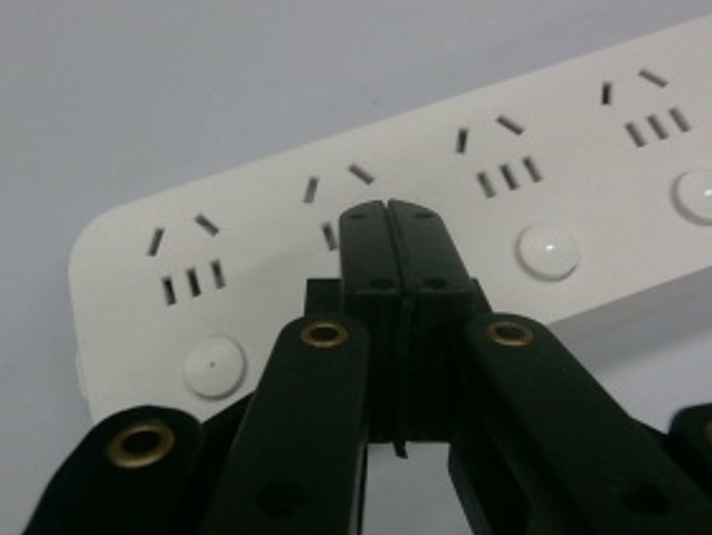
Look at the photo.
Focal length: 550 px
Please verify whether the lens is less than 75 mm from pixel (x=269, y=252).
Nope.
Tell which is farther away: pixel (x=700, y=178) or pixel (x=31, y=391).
pixel (x=31, y=391)
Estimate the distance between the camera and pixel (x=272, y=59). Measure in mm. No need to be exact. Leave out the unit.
201
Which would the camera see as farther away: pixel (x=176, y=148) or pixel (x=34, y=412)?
pixel (x=176, y=148)
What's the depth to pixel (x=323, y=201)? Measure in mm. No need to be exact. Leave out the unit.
141
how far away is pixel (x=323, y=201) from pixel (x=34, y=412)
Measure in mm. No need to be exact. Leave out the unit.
105
